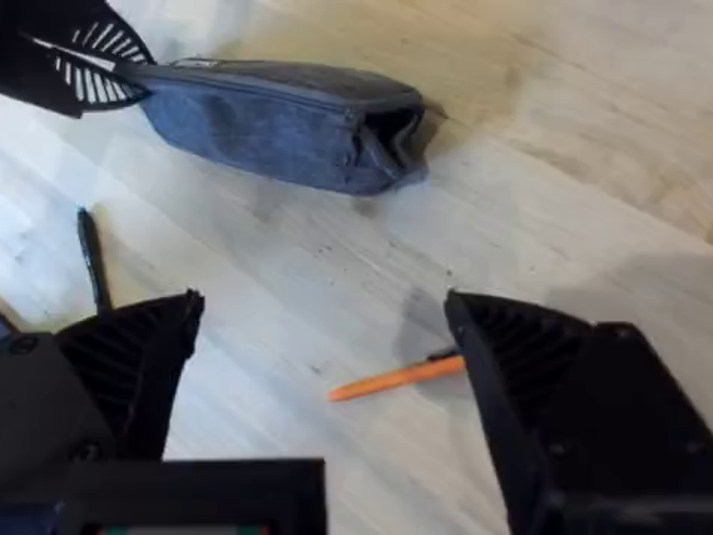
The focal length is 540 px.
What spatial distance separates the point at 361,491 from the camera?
1.322 ft

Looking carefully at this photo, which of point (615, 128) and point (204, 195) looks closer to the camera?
point (615, 128)

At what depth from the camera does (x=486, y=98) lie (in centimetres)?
37.4

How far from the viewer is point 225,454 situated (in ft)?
1.471

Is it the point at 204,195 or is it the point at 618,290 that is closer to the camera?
the point at 618,290

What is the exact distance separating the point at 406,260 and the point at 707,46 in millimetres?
219

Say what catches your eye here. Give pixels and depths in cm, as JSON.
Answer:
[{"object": "orange pen", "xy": [394, 378], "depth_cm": 38.6}]

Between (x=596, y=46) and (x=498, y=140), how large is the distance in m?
0.080

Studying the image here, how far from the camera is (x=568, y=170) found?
35.5cm

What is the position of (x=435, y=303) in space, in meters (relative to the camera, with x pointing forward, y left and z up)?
(0.383, -0.055, -0.025)

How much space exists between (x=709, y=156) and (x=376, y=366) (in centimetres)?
24.4

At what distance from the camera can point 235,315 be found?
445 millimetres

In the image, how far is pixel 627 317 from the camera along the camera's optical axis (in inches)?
13.41

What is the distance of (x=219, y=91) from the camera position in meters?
0.342

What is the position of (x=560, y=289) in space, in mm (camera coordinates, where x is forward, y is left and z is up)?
(355, -129, -14)

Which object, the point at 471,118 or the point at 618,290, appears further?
the point at 471,118

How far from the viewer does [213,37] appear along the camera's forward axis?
458 mm
